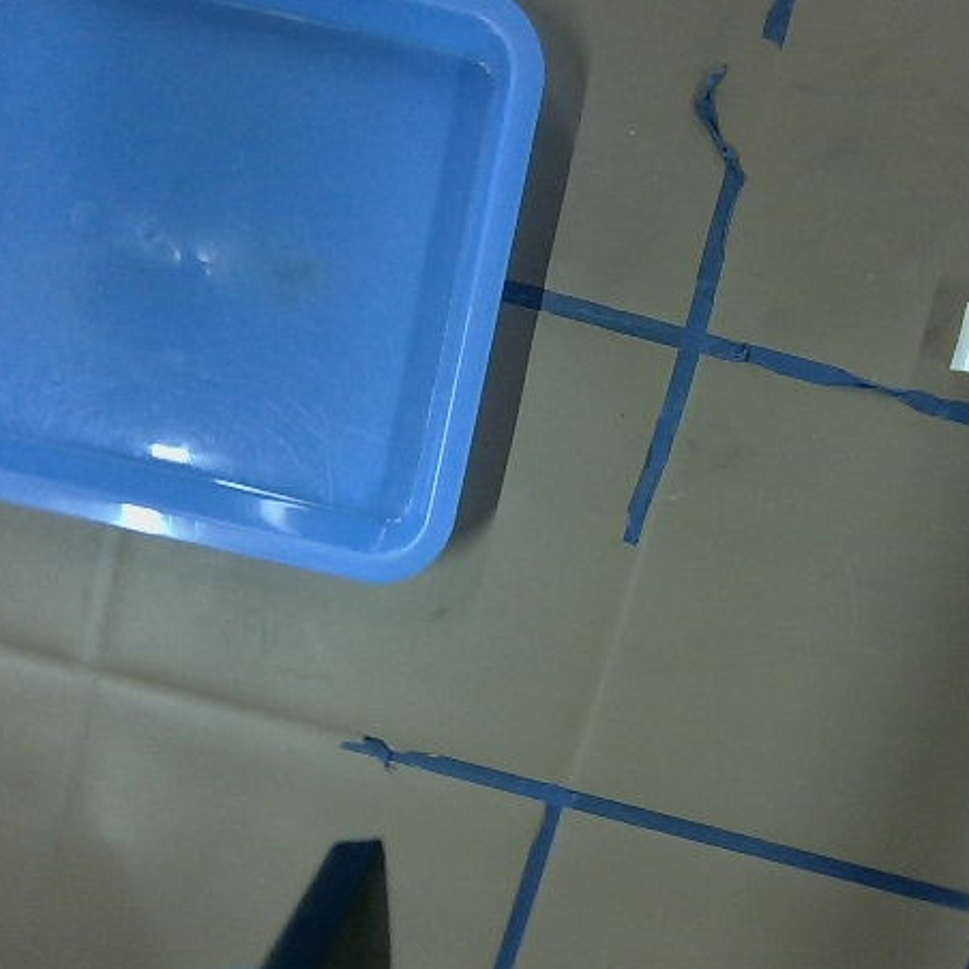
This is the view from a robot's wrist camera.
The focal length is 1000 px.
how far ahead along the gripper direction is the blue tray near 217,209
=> 12.4 in.
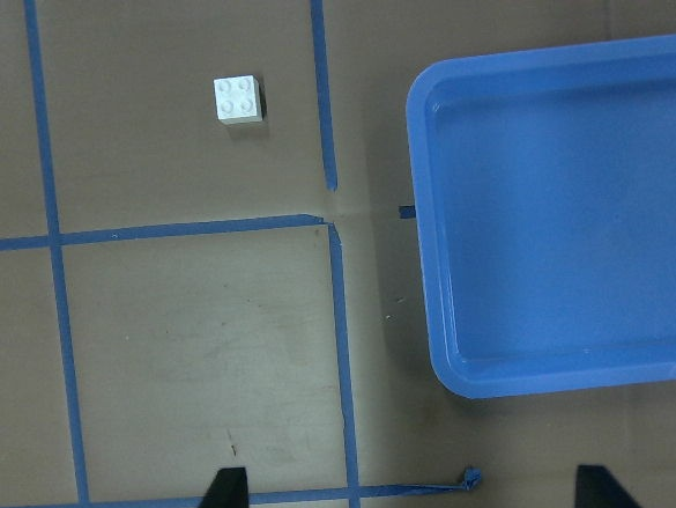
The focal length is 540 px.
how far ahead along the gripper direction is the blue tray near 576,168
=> 11.8 in.
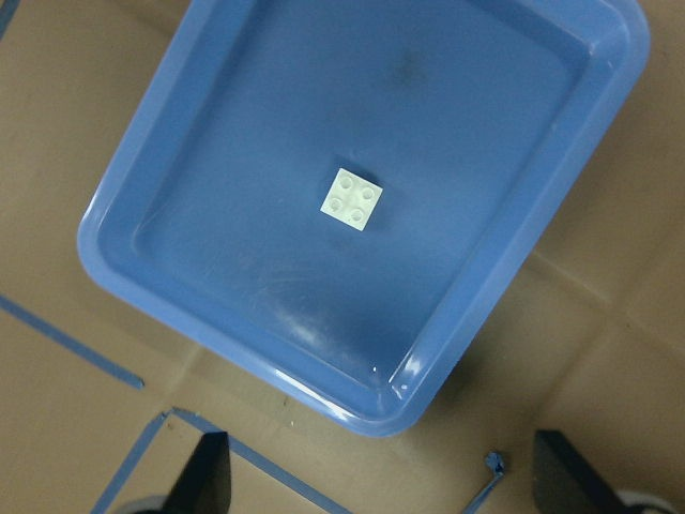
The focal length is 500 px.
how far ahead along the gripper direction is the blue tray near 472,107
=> 7.9 in.
